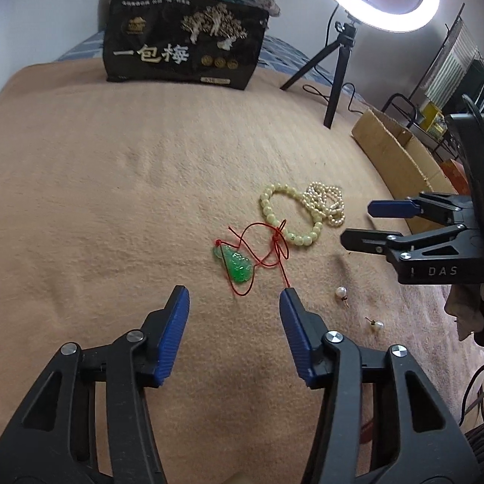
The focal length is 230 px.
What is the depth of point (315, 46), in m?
1.21
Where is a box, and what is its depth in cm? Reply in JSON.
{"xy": [404, 164], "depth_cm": 23.6}
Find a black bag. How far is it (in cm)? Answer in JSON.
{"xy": [207, 40], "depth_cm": 24.5}
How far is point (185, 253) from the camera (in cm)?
15.0
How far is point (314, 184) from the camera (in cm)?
22.5
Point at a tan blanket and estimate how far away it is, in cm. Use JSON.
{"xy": [88, 196], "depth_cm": 15.1}
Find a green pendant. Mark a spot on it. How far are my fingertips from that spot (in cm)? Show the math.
Where the fingertips would meet: pixel (231, 293), depth ≈ 13.1 cm
Green pendant: pixel (240, 268), depth ≈ 15.4 cm
Forward = object depth − fingertip depth = 15.4 − 13.1 = 2.3 cm
Right of the fingertips ≈ 0.6 cm
Down from the fingertips ≈ -1.1 cm
Distance = √(forward² + right² + down²) = √(2.3² + 0.6² + (-1.1)²) = 2.6 cm
